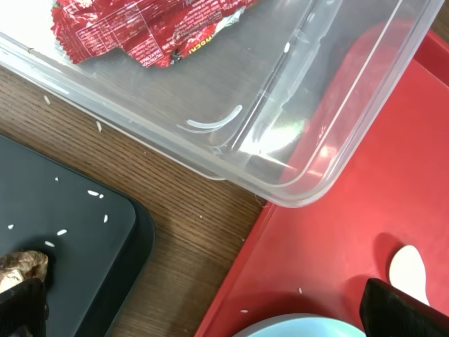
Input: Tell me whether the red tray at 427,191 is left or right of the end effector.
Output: right
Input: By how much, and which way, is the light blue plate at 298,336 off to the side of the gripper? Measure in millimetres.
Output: right 75 millimetres
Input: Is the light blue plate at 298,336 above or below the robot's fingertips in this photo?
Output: below
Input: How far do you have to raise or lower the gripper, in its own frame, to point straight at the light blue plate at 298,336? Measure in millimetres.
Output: down 155 millimetres
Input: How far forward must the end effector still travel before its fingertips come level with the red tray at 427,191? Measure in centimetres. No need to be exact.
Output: 17 centimetres
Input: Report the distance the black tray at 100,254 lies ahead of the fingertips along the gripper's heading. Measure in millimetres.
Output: 103 millimetres
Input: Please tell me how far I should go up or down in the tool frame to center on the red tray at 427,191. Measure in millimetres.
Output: down 55 millimetres
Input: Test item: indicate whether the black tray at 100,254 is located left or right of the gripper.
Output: left
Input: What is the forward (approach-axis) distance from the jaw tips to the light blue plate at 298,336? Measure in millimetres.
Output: 108 millimetres
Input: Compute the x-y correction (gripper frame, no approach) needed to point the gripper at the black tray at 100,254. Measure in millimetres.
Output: left 71 millimetres, then down 68 millimetres
